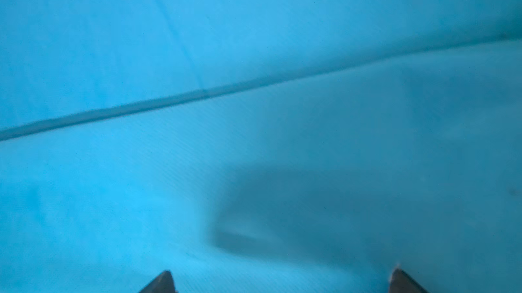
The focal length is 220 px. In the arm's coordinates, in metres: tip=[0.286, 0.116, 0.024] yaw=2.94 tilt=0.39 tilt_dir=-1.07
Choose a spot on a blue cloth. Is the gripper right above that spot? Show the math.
Blue cloth: at (364, 141)
Going straight down, the gripper lands at: (285, 264)
Error right in the image ~ 0.033 m
Error up in the image ~ 0.056 m
Image right, in the arm's axes = (cos(yaw), sin(yaw)) = (cos(2.94), sin(2.94)) = (-0.980, 0.200)
Image up, in the arm's axes = (-sin(yaw), cos(yaw)) = (-0.200, -0.980)
Move = error right * image right + error up * image up = 0.033 * (-0.980, 0.200) + 0.056 * (-0.200, -0.980) = (-0.044, -0.048) m
Target = tip + move = (0.286, 0.116) + (-0.044, -0.048) = (0.242, 0.068) m
Distance to move = sqrt((-0.044)**2 + (-0.048)**2) = 0.065 m
Lined up (within 0.02 m)? 0.065 >= 0.02, so no
